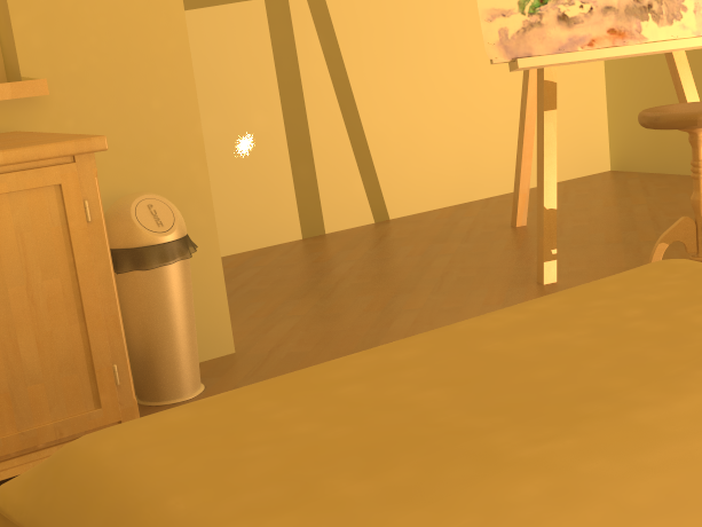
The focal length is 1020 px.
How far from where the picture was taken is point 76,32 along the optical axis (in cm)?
266

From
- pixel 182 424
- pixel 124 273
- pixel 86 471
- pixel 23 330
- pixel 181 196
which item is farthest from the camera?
pixel 181 196

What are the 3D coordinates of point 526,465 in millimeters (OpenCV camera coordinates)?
(170, 196, 978)

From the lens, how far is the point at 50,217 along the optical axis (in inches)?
78.5

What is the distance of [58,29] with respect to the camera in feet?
8.64

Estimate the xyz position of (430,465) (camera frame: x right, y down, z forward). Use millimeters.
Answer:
(79, 202, 1010)

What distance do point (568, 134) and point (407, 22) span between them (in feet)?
3.92

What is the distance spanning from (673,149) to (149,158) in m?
3.33

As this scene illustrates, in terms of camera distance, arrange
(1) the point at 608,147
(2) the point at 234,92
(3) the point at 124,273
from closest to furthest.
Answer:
(3) the point at 124,273 < (2) the point at 234,92 < (1) the point at 608,147

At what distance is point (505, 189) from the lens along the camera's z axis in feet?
17.3

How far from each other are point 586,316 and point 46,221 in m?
1.09

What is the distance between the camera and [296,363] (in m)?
2.82

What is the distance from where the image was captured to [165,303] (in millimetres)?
2561

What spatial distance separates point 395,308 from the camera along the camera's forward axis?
327 cm

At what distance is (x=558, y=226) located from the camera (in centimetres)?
428

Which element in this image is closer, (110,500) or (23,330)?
(110,500)

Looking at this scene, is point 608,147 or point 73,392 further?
point 608,147

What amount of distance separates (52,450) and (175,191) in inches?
39.0

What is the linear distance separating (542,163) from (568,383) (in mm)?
2256

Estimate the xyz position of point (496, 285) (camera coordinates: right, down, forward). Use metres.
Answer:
(0.49, 0.08, 3.41)

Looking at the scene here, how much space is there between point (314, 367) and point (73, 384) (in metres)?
0.86

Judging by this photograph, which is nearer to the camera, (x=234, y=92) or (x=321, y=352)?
(x=321, y=352)

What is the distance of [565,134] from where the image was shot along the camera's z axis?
17.9ft
